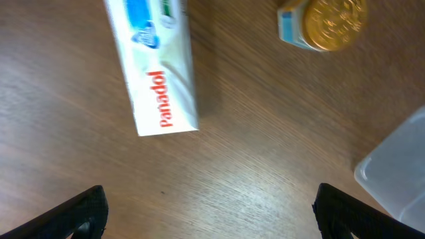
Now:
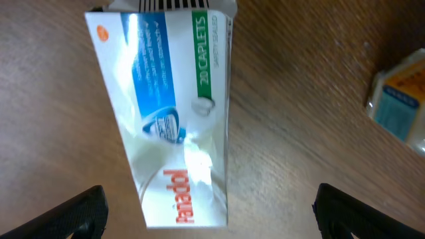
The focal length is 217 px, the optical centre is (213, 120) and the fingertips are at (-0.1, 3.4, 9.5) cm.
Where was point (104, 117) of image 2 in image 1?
[104, 56]
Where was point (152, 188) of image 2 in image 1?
[140, 88]
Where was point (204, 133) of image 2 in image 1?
[170, 40]
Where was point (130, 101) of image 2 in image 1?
[124, 18]
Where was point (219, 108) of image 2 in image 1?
[177, 23]
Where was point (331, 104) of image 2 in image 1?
[257, 35]
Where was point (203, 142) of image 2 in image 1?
[171, 48]
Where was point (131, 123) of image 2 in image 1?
[125, 35]
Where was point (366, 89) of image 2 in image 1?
[276, 21]
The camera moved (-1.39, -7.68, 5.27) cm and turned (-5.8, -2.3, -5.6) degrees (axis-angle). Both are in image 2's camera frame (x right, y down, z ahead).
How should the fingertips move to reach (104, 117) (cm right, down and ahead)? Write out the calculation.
Match in image 1: (104, 56)
Lens distortion: small
Corrected for the turn = (104, 56) rotated by (5.8, 2.3, 5.6) degrees = (119, 23)
Disparity in y = 23 − 117 = -94 px
Pixels from centre = 23 − 120 = -97 px
Depth = (focal length × move down − pixels from centre × move ahead) / disparity = (217 × (-7.68) − (-97) × 5.27) / (-94) = (-1666.56 − (-511.19)) / (-94) = -1155.37 / (-94) = 12.3 cm
Right of the camera = (x − centre x) × depth / focal length = (104 − 213) × 12.3 / 217 = -6.2 cm
Down from the camera = (y − centre y) × depth / focal length = (117 − 120) × 12.3 / 217 = -0.2 cm
From the fingertips = (right, down, depth) − fingertips = (-6.2, -0.2, 12.3) − (-0.1, 3.4, 9.5) = (-6.1, -3.6, 2.8) cm
Between the fingers? no
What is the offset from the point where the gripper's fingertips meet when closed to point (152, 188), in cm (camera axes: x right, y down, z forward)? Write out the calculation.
Match in image 1: (140, 88)
Lens distortion: small
Corrected for the turn = (140, 88) rotated by (5.8, 2.3, 5.6) degrees = (153, 59)
Disparity in y = 59 − 188 = -129 px
Pixels from centre = 59 − 120 = -61 px
Depth = (focal length × move down − pixels from centre × move ahead) / disparity = (217 × (-7.68) − (-61) × 5.27) / (-129) = (-1666.56 − (-321.47)) / (-129) = -1345.09 / (-129) = 10.4 cm
Right of the camera = (x − centre x) × depth / focal length = (152 − 213) × 10.4 / 217 = -2.9 cm
Down from the camera = (y − centre y) × depth / focal length = (188 − 120) × 10.4 / 217 = 3.3 cm
From the fingertips = (right, down, depth) − fingertips = (-2.9, 3.3, 10.4) − (-0.1, 3.4, 9.5) = (-2.8, -0.1, 0.9) cm
Between the fingers? maybe
